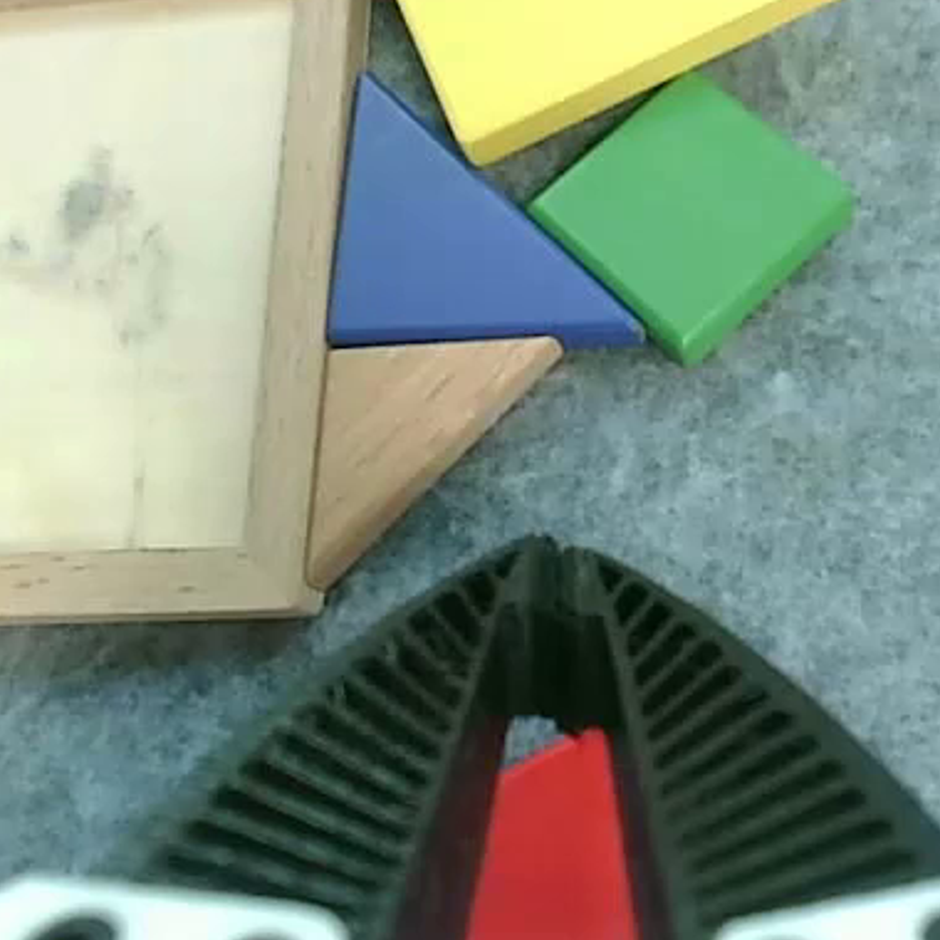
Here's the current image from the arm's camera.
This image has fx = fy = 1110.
**If I tell you to grab whichever is farther left in the image, which do you take, the plain wooden triangle at (x=401, y=429) or the green square?
1. the plain wooden triangle 2. the green square**
1

**Which side of the green square do I nudge, right or left, so it ends up farther from the middle of the image?
1. right 2. left**
2

